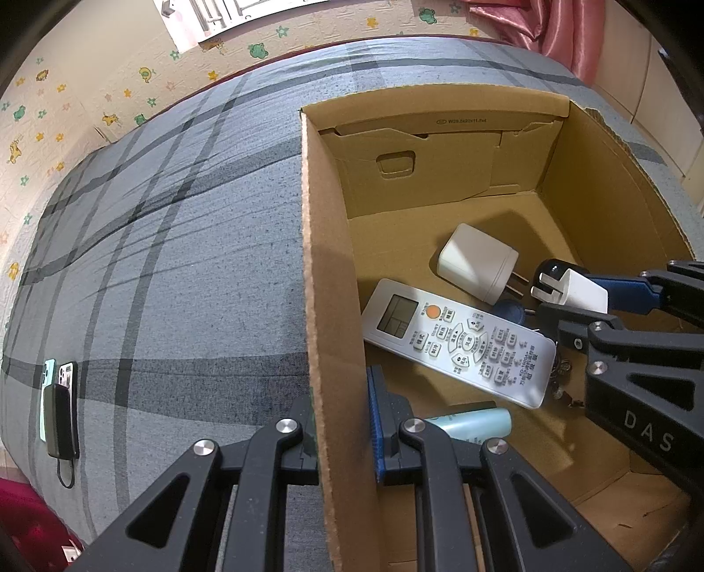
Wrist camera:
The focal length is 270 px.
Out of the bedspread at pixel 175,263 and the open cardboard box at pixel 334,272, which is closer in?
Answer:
open cardboard box
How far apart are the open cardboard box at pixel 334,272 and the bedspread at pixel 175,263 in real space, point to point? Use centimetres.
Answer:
25.2
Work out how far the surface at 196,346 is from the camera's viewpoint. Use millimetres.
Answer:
215
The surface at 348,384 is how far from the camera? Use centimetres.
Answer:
9.3
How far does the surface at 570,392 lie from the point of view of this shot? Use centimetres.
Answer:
13.9
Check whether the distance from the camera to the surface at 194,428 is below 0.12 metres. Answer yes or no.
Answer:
no
